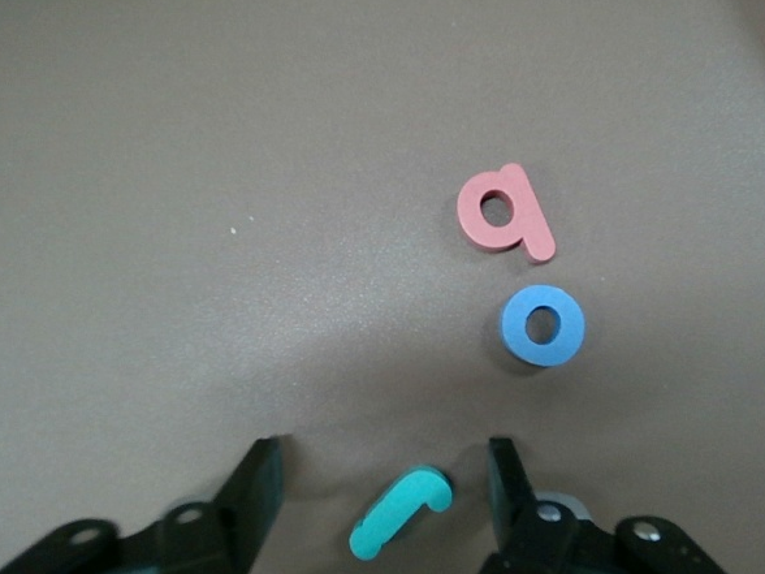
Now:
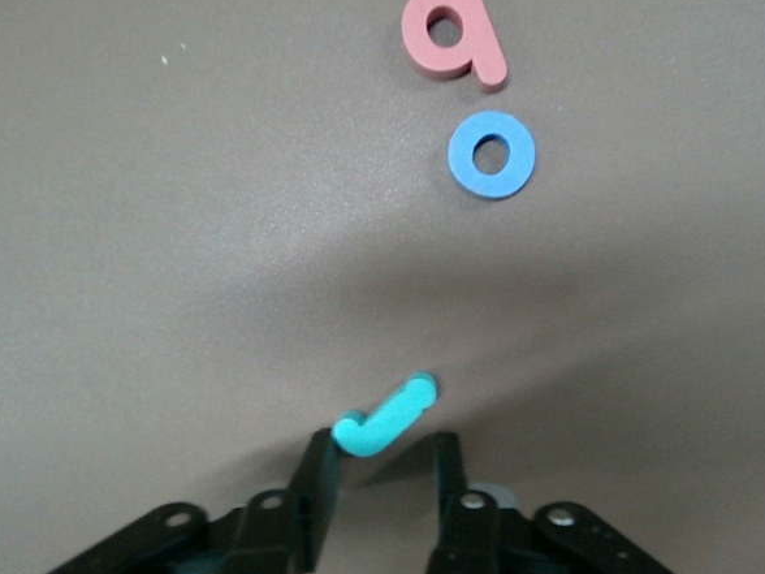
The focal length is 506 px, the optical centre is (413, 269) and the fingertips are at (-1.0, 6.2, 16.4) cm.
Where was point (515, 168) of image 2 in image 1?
[566, 338]
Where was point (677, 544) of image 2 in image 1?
out of view
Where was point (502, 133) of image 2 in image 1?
[553, 305]
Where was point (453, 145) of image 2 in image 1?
[506, 315]
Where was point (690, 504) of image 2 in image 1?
out of view
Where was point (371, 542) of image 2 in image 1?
out of view
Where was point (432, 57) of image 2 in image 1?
[486, 235]
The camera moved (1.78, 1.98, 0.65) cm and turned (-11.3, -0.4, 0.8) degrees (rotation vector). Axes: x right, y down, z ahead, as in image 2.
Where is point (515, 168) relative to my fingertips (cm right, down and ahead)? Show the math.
In image 1: (566, 338)
Lens distortion: small
With the camera's turn undone = (566, 338) rotated by (11.3, 0.4, -0.8) degrees = (569, 236)
Shift in y = 236 - 168 = 68 px
Pixels from centre = 236 - 269 = -33 px
Depth = (focal length × move down - pixels from centre × move ahead) / shift = (506 × 1.98 - (-33) × 0.65) / 68 = (1001.88 - (-21.45)) / 68 = 1023.33 / 68 = 15.0 cm
Right of the camera = (x - centre x) × depth / focal length = (515 - 413) × 15.0 / 506 = 3.0 cm
Down from the camera = (y - centre y) × depth / focal length = (168 - 269) × 15.0 / 506 = -3.0 cm
Offset = (right, down, depth) - fingertips = (3.0, -3.0, 15.0) - (-1.0, 6.2, 16.4) = (4.0, -9.2, -1.4) cm
Is that point where the fingertips would close? no
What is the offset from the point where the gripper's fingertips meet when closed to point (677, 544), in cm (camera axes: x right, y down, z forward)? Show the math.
In image 1: out of view, so can't triangulate
Depth ≈ 15.8 cm
Right of the camera = (x - centre x) × depth / focal length = (677 - 413) × 15.8 / 506 = 8.2 cm
Down from the camera = (y - centre y) × depth / focal length = (544 - 269) × 15.8 / 506 = 8.6 cm
Offset = (right, down, depth) - fingertips = (8.2, 8.6, 15.8) - (-1.0, 6.2, 16.4) = (9.2, 2.4, -0.6) cm
Is that point where the fingertips would close? no
